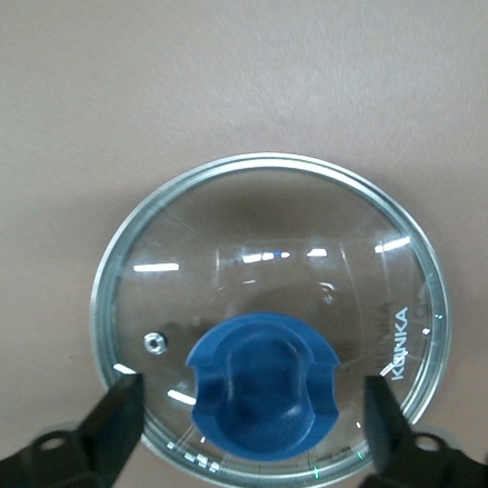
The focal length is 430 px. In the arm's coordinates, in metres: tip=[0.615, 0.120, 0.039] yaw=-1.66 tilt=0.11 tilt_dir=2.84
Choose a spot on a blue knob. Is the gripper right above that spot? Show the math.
Blue knob: pixel (265, 405)
Where the gripper would land: (256, 382)
Offset right in the image ≈ 0.004 m
Offset up in the image ≈ -0.009 m
Image right, in the arm's axes = (cos(yaw), sin(yaw)) = (cos(-1.66), sin(-1.66)) = (-0.089, -0.996)
Image up, in the arm's axes = (-sin(yaw), cos(yaw)) = (0.996, -0.089)
Move = offset right · image right + offset up · image up = 0.004 · (-0.089, -0.996) + (-0.009) · (0.996, -0.089) = (-0.009, -0.003) m
Target = tip + move = (0.615, 0.120) + (-0.009, -0.003) = (0.606, 0.117) m
Length of the move = √((-0.009)² + (-0.003)²) = 0.009 m
Lined up (within 0.02 m)? 0.009 < 0.02, so yes
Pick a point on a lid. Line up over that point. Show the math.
Lid: pixel (292, 237)
Where the gripper would land: (256, 382)
Offset right in the image ≈ 0.015 m
Offset up in the image ≈ 0.049 m
Image right, in the arm's axes = (cos(yaw), sin(yaw)) = (cos(-1.66), sin(-1.66)) = (-0.089, -0.996)
Image up, in the arm's axes = (-sin(yaw), cos(yaw)) = (0.996, -0.089)
Move = offset right · image right + offset up · image up = 0.015 · (-0.089, -0.996) + 0.049 · (0.996, -0.089) = (0.047, -0.019) m
Target = tip + move = (0.615, 0.120) + (0.047, -0.019) = (0.662, 0.101) m
Length of the move = √(0.047² + (-0.019)²) = 0.051 m
Lined up already (within 0.02 m)? 0.051 ≥ 0.02, so no
